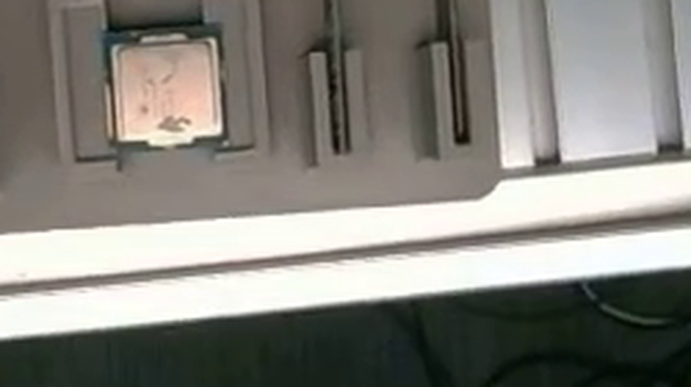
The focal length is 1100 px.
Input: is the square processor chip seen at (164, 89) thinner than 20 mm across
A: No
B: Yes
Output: A: No
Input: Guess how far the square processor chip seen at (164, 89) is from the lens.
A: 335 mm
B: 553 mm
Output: A: 335 mm
